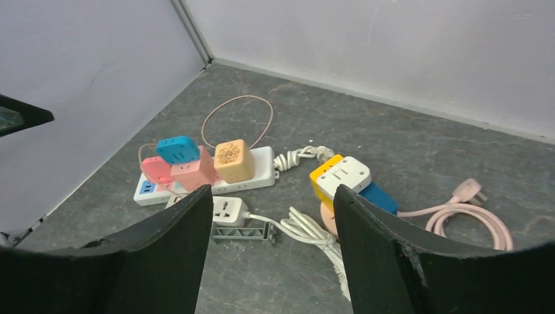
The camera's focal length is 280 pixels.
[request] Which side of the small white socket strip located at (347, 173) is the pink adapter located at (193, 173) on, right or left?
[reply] Left
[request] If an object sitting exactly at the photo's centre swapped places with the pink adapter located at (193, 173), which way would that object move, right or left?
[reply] Left
